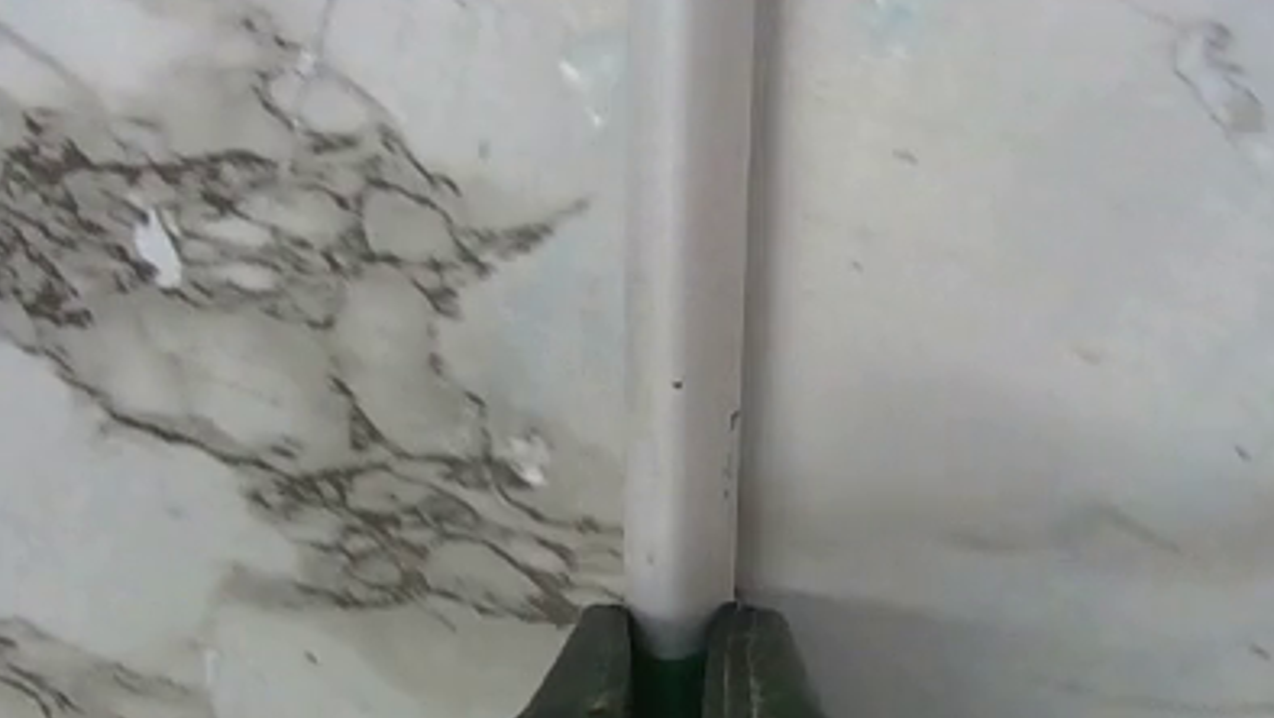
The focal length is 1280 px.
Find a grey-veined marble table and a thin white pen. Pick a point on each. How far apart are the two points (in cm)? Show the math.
Grey-veined marble table: pixel (1256, 179), depth ≈ 12.9 cm
Thin white pen: pixel (690, 179), depth ≈ 13.2 cm
Offset across the image ≈ 5.8 cm
Depth offset = 13.2 - 12.9 = 0.3 cm
Straight-line distance = √(offset across the image² + depth offset²) = √(5.8² + 0.3²) = 5.8 cm
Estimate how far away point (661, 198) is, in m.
0.133
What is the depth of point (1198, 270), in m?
0.132
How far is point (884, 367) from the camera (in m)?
0.143
